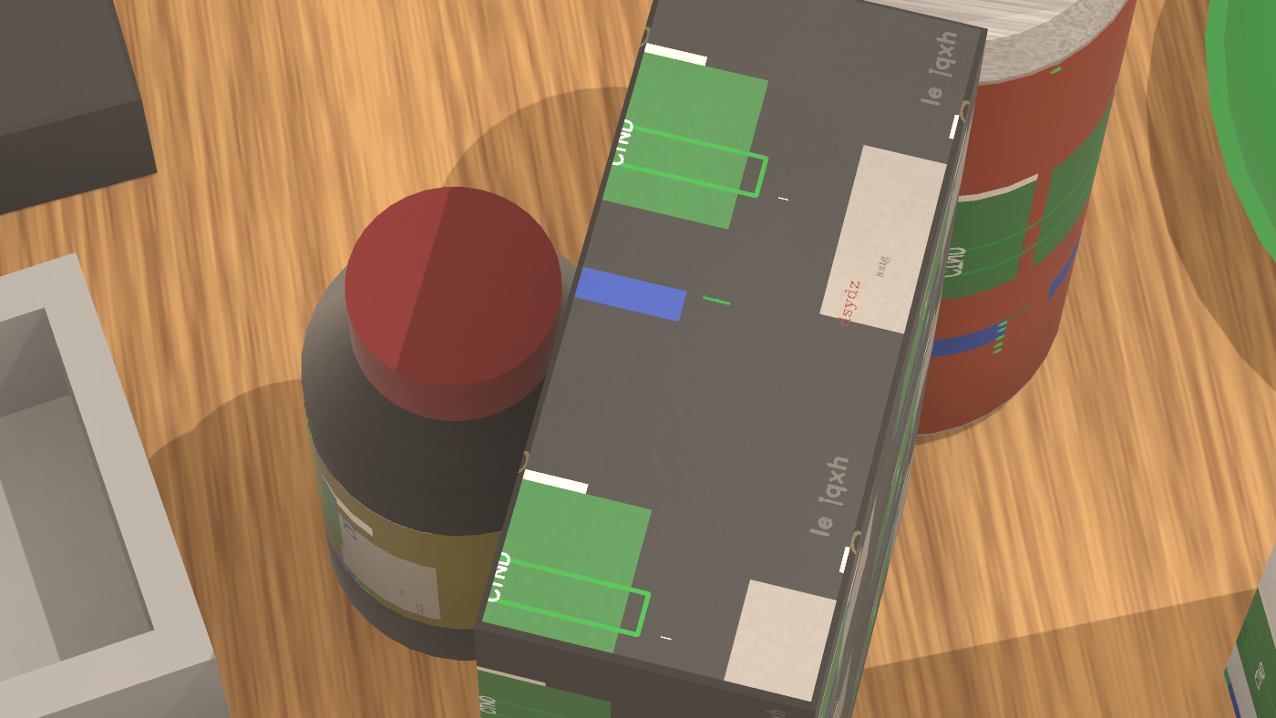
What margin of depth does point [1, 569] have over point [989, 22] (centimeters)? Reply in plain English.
Estimated 10.9 centimeters.
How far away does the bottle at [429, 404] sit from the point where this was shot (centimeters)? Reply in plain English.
62.2 centimeters from the camera.
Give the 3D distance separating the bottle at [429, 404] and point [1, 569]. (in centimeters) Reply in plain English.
That's roughly 10.8 centimeters.
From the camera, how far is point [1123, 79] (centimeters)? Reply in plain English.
Its depth is about 73.7 centimeters.
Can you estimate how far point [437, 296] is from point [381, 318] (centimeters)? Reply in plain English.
Around 0.8 centimeters, point to point.
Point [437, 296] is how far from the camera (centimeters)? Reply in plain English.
61.9 centimeters from the camera.
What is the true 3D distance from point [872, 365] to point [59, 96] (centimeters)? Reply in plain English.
That's roughly 20.6 centimeters.
